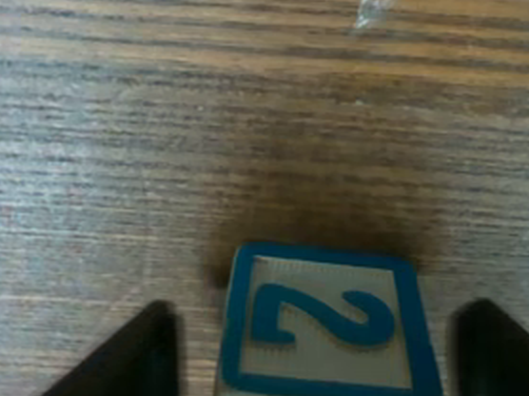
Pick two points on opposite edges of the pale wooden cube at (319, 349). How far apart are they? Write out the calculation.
Real span ≈ 2.9 cm
Edge pixels: (221, 349), (431, 349)
Span in pixels = 431 - 221 = 210 px
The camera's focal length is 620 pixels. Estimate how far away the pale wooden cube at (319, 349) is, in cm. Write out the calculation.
Distance = focal length × real span / span in pixels = 620 × 2.9 / 210 = 8.6 cm
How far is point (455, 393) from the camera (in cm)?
11.8
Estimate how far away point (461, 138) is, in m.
0.093
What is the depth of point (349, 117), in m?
0.091
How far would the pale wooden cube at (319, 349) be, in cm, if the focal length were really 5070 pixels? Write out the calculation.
Distance = focal length × real span / span in pixels = 5070 × 2.9 / 210 = 70.0 cm
